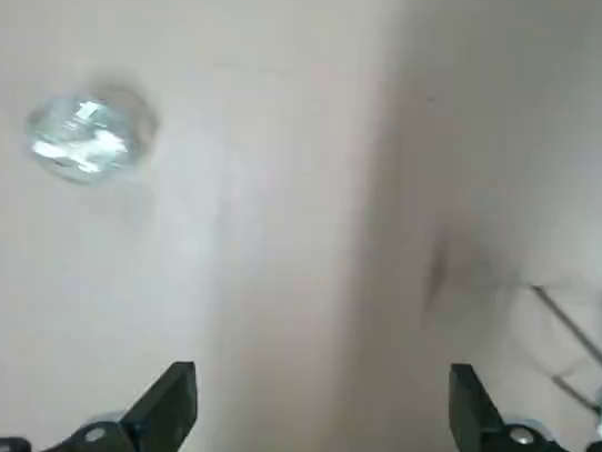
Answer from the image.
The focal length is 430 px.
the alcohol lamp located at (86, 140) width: 10.7 centimetres
